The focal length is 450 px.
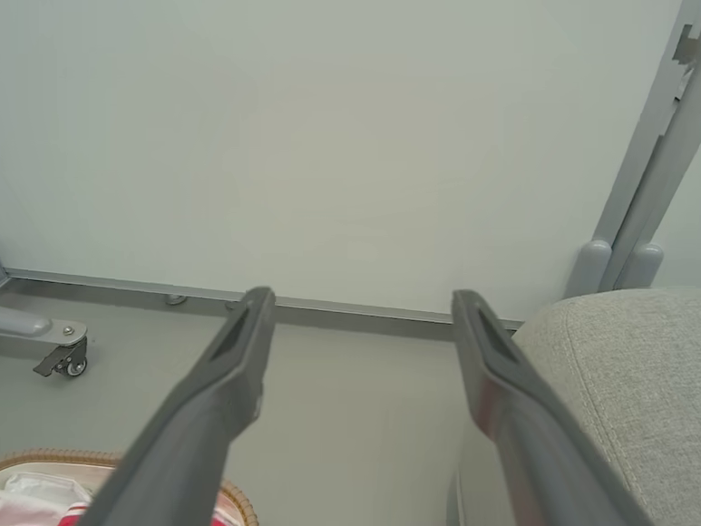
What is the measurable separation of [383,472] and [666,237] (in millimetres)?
482

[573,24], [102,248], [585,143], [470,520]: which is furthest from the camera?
[102,248]

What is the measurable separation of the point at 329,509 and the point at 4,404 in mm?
498

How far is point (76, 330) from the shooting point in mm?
652

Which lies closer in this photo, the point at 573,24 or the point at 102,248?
the point at 573,24

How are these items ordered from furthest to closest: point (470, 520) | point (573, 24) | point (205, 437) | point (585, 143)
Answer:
point (585, 143) > point (573, 24) > point (470, 520) > point (205, 437)

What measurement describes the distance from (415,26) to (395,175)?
0.571ft

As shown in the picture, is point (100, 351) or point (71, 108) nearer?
point (71, 108)

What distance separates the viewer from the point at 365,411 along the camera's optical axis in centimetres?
63.8

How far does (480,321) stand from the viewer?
0.311ft

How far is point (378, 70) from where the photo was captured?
506mm

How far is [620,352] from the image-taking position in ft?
0.96

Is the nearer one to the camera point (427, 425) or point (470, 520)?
point (470, 520)

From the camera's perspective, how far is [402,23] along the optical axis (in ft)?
1.56

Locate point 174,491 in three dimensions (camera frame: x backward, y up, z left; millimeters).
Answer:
(-64, -34, 26)

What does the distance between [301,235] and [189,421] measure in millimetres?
579

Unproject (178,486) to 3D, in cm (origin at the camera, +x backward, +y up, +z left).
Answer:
(-6.5, -3.3, 2.5)

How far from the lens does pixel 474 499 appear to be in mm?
376

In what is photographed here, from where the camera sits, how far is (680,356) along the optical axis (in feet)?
0.91

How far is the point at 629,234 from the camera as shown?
0.59 metres

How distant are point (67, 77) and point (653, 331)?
67.8 cm

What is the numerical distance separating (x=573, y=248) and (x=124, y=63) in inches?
24.70

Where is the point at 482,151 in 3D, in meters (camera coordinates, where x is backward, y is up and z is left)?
(-0.546, 0.136, -0.163)
